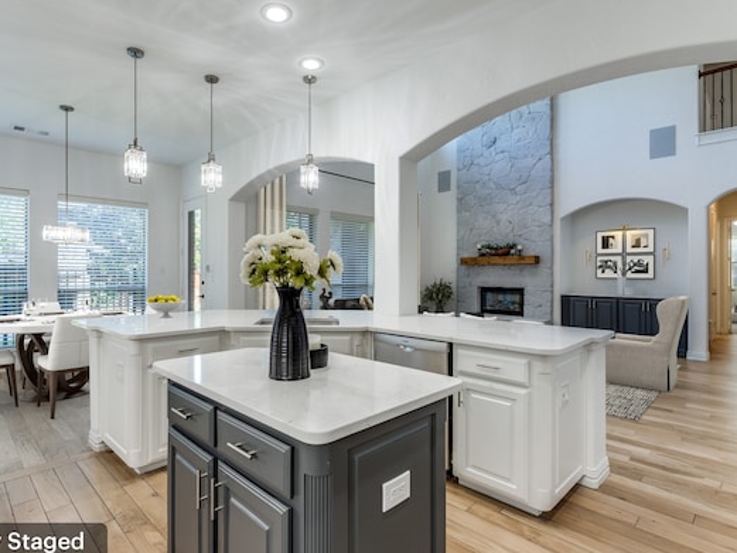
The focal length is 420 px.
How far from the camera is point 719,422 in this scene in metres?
3.89

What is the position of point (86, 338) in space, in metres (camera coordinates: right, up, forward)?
(-2.63, -0.58, 3.74)

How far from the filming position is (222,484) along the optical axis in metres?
1.35

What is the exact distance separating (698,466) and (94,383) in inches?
171

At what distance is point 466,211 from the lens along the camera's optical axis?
8912mm

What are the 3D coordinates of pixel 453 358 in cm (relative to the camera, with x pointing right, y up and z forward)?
(51, -50, 260)

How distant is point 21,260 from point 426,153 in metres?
5.34

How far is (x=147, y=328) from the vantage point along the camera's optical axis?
2754 mm

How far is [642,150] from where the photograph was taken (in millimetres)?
6989

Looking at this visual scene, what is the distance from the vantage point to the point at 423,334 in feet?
8.90

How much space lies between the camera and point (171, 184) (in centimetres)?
653

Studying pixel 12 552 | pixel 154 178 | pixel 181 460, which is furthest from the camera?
pixel 154 178

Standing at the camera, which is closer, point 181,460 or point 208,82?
point 181,460

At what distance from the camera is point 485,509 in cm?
243

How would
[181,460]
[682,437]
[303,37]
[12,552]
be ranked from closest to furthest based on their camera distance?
[181,460], [12,552], [303,37], [682,437]

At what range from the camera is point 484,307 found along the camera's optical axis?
874 cm

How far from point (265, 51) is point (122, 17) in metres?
0.96

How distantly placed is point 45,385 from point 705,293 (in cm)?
878

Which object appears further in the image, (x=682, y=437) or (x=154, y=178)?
(x=154, y=178)

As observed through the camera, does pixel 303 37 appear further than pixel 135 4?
Yes

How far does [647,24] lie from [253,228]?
15.1ft

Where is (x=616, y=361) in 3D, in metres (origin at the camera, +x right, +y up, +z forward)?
(2.88, -0.99, 5.16)

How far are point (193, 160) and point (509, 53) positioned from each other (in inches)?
194
